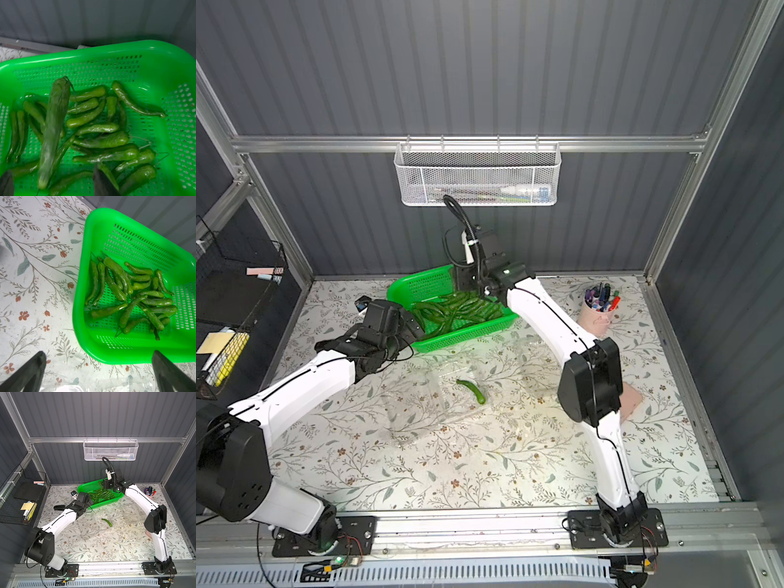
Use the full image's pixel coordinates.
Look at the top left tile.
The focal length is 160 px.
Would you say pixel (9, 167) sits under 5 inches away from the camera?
No.
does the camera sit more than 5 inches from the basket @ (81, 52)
Yes.
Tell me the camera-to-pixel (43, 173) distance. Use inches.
It's about 10.6 inches away.
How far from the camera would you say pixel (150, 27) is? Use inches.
It's 13.4 inches away.
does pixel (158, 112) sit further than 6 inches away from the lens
Yes.
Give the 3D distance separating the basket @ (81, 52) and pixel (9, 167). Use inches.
Straight line: 10.2 inches.
